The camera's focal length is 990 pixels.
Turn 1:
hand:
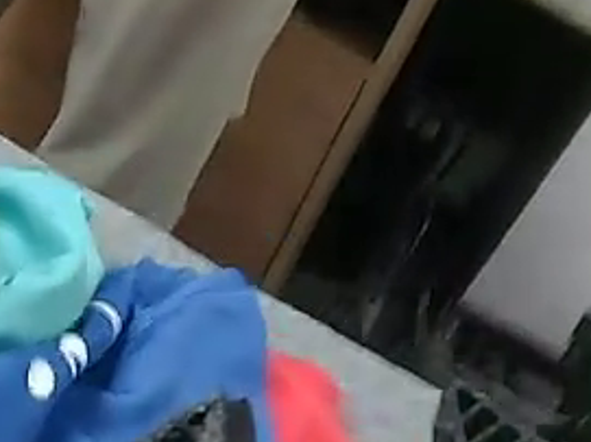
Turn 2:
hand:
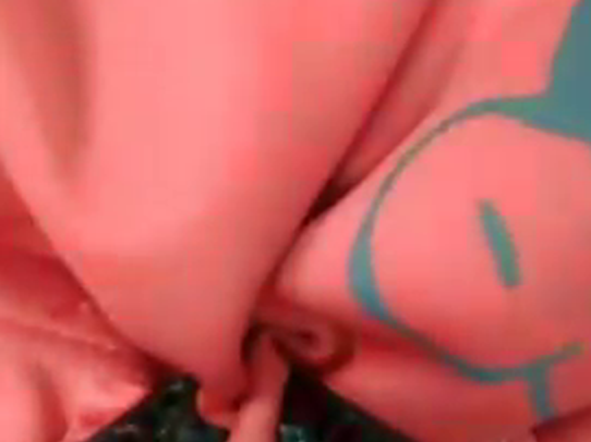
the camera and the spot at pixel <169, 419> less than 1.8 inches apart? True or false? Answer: false
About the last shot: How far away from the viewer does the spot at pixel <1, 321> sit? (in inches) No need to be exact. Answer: about 5 inches
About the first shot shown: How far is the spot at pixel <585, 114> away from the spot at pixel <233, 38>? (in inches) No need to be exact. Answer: about 26 inches
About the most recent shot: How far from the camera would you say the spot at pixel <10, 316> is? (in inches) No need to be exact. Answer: about 5 inches
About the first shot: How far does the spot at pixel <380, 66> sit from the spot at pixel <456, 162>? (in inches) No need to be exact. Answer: about 12 inches
